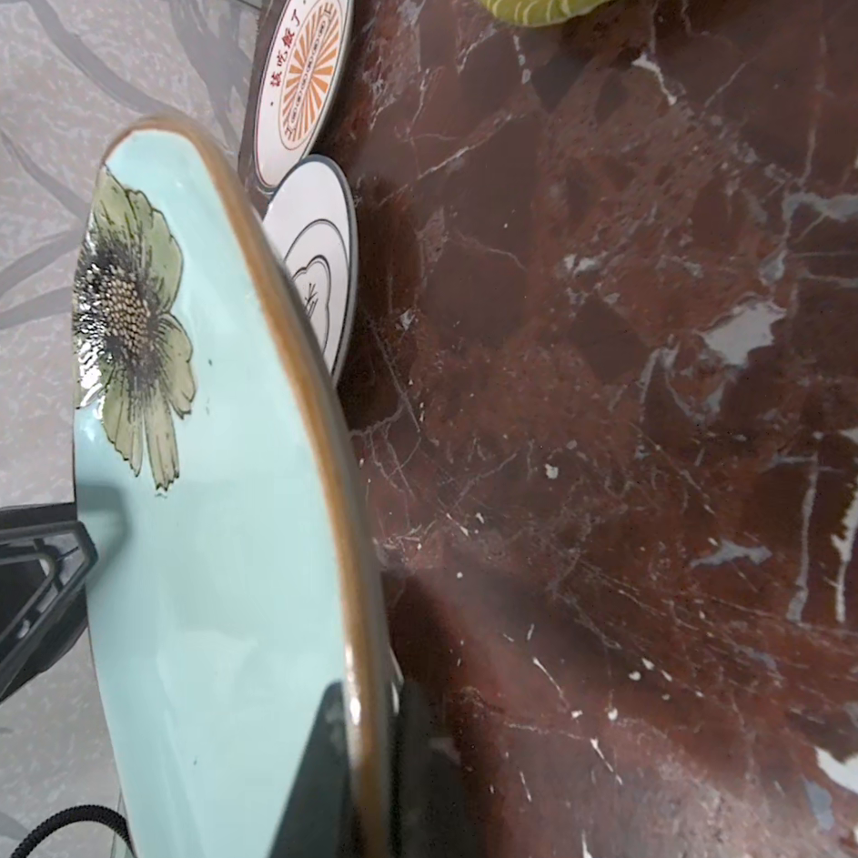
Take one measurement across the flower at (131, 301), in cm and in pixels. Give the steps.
Real size ≈ 8.4 cm
Opposite edges: (125, 186), (140, 471)
Apparent size = sqrt((140 - 125)^2 + (471 - 186)^2) = 285 px
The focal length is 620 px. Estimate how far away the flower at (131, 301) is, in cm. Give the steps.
Distance = focal length * real size / apparent size = 620 * 8.4 / 285 = 18.3 cm
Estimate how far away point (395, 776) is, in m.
0.072
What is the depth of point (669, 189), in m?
0.199
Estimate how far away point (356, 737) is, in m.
0.072
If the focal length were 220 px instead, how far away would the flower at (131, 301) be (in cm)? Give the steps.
Distance = focal length * real size / apparent size = 220 * 8.4 / 285 = 6.5 cm
